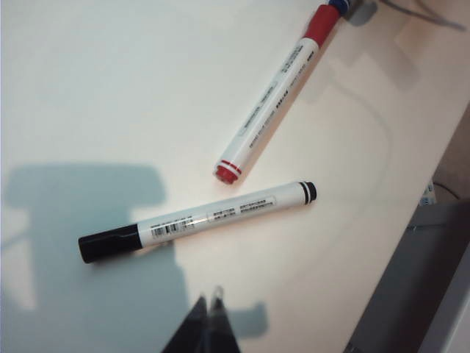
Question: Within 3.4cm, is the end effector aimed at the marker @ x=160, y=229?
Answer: no

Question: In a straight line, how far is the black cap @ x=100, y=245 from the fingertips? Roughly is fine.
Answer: about 11cm

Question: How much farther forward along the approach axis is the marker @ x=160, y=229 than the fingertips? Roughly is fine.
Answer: about 9cm

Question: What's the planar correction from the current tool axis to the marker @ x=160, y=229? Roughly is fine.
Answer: left 4cm and down 4cm

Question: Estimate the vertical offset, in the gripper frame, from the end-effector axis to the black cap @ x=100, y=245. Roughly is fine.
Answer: down 4cm

